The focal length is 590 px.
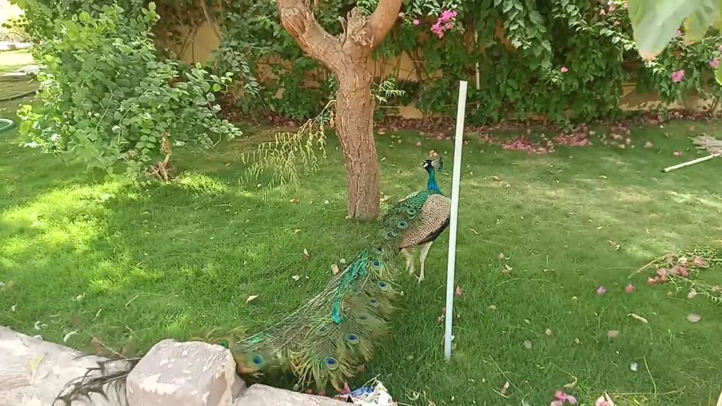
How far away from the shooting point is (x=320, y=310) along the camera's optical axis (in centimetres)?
213

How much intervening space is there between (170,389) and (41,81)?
264 cm

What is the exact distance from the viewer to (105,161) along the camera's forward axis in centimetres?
300

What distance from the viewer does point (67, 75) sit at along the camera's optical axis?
122 inches

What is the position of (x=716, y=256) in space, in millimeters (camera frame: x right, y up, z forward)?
(1815, -272, 3027)

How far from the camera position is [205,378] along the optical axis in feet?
5.17

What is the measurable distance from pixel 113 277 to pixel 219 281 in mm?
538

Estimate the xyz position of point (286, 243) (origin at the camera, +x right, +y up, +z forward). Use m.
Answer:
(-0.40, -0.22, 3.21)

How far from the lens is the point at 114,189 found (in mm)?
4016

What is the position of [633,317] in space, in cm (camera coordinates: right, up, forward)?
(115, -48, 250)

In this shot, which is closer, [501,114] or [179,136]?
[179,136]

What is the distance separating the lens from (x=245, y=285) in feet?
9.19

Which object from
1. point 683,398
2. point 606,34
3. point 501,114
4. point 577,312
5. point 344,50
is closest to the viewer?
point 683,398

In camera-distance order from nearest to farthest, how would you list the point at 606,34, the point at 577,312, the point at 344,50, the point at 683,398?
1. the point at 683,398
2. the point at 577,312
3. the point at 344,50
4. the point at 606,34

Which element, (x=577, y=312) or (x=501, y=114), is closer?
(x=577, y=312)

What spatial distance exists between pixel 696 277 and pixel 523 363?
118cm

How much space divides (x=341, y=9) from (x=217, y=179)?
1972 millimetres

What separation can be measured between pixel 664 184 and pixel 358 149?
2.30 meters

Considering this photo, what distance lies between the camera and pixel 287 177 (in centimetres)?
418

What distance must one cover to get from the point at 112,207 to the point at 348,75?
178 cm

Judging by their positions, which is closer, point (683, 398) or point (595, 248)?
point (683, 398)

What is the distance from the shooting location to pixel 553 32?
500 cm

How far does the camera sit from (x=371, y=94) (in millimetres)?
3350
